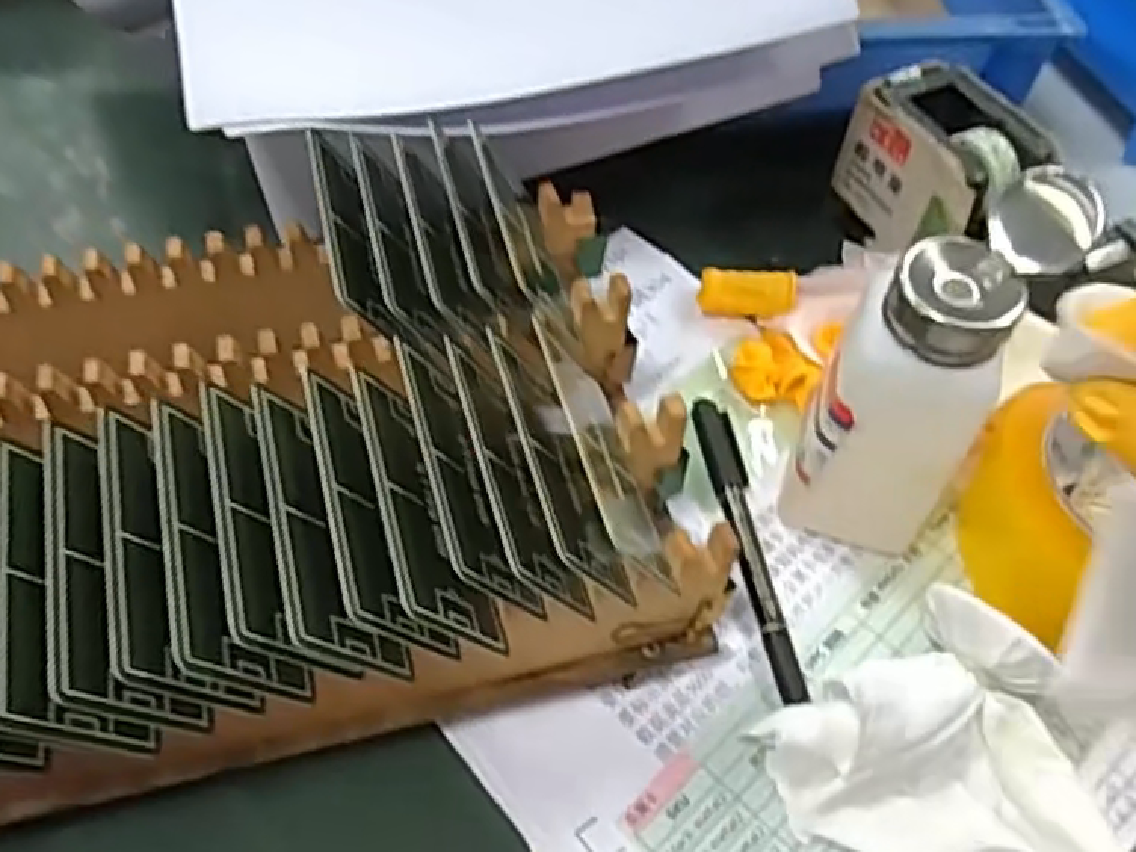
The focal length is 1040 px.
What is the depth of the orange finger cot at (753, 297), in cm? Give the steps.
Edge pixels: (698, 292), (797, 296)
True size parallel to the image plane ~ 4.5 cm
Apparent size = sqrt((797 - 698)**2 + (296 - 292)**2) = 99 px
Distance from the camera = focal length * true size / apparent size = 1040 * 4.5 / 99 = 47.3 cm
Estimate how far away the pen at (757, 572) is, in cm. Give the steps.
Edge pixels: (705, 399), (795, 704)
True size parallel to the image plane ~ 12.4 cm
Apparent size = sqrt((795 - 705)**2 + (704 - 399)**2) = 318 px
Distance from the camera = focal length * true size / apparent size = 1040 * 12.4 / 318 = 40.6 cm
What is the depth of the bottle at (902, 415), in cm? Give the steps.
Edge pixels: (977, 241), (839, 542)
True size parallel to the image plane ~ 11.7 cm
Apparent size = sqrt((977 - 839)**2 + (542 - 241)**2) = 331 px
Distance from the camera = focal length * true size / apparent size = 1040 * 11.7 / 331 = 36.8 cm
